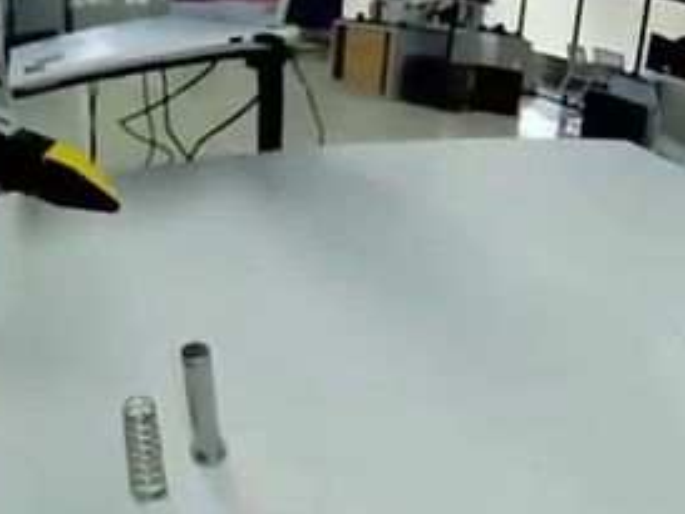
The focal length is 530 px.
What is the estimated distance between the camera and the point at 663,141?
2361 mm

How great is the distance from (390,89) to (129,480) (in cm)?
530.4

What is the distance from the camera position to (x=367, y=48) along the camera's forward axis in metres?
5.203

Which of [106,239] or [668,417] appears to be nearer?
[668,417]

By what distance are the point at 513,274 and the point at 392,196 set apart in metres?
0.166

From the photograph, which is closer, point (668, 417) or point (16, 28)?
point (668, 417)

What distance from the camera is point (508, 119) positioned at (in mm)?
5052

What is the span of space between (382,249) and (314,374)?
16.2 centimetres

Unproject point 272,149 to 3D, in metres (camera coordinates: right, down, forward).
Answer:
(-0.095, -0.151, 0.723)

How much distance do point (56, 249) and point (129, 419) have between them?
0.730 feet

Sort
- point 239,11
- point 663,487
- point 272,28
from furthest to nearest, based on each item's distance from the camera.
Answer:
point 239,11 > point 272,28 > point 663,487

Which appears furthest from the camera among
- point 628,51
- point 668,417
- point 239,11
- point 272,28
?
point 628,51

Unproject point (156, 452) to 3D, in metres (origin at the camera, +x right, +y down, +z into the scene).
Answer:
(-0.079, 0.082, 0.205)

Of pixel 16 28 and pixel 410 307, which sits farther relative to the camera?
pixel 16 28

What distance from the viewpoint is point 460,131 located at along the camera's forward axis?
4.407 meters

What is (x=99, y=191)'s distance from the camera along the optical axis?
237 mm

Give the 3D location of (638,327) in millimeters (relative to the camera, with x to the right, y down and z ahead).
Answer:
(215, 44, 341)

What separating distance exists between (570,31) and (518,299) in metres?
6.317

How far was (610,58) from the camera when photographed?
5.188 metres

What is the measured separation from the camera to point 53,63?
391 millimetres

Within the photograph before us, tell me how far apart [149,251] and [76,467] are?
0.208 metres

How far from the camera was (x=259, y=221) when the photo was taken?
1.447 feet

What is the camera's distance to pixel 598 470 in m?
0.220
